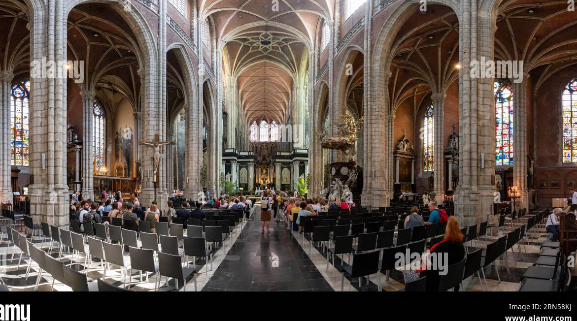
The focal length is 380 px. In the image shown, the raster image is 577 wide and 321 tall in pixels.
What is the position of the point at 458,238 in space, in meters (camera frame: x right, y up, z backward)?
(2.13, -0.98, -4.85)

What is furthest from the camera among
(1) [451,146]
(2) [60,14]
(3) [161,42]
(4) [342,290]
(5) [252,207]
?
(1) [451,146]

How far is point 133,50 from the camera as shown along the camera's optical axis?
71.3 ft

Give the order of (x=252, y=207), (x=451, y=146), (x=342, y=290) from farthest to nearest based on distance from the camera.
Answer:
(x=451, y=146), (x=252, y=207), (x=342, y=290)

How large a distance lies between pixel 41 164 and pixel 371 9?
691 inches

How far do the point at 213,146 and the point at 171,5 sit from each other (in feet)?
44.1

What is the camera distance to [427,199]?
2278 cm

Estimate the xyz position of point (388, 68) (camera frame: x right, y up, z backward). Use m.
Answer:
(5.36, 4.99, -20.69)

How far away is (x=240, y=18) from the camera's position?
109 ft

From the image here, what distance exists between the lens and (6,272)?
6906 millimetres

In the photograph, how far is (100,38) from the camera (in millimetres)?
23640

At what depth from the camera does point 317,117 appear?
34135 mm

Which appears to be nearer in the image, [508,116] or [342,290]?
[342,290]

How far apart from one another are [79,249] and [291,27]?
3129 centimetres

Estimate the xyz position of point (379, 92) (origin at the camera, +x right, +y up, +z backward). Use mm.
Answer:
(4762, 3575, -20077)

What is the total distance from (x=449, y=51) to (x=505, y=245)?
22.6 m

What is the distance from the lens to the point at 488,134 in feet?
45.8

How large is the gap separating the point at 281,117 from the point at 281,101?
8062mm

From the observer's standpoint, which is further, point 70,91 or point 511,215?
point 70,91

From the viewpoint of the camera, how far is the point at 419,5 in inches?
727

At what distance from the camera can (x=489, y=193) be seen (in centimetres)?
1390

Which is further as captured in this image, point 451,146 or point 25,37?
point 451,146
